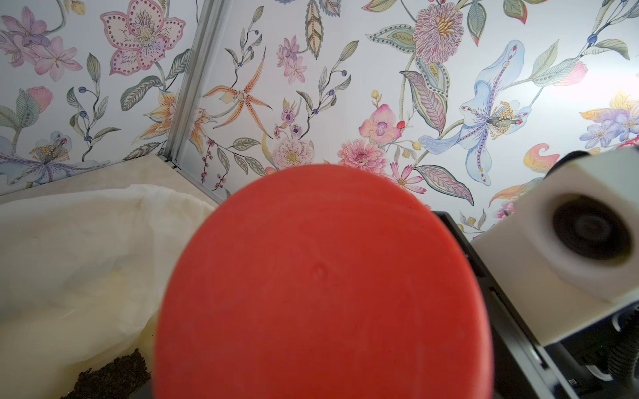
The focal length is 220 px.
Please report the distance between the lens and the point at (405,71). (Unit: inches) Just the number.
19
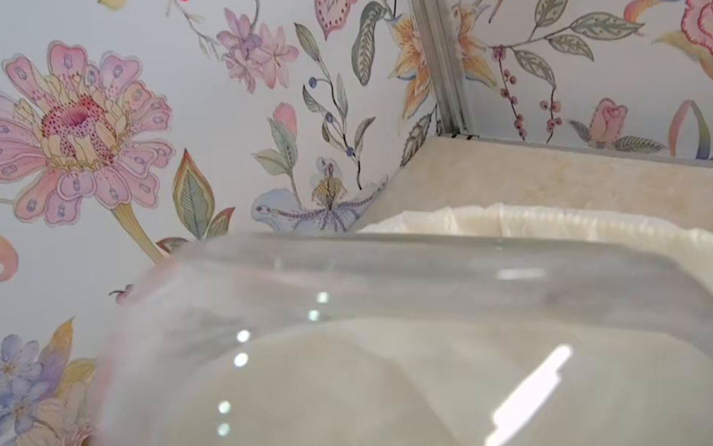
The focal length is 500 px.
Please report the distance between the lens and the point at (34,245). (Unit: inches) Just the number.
18
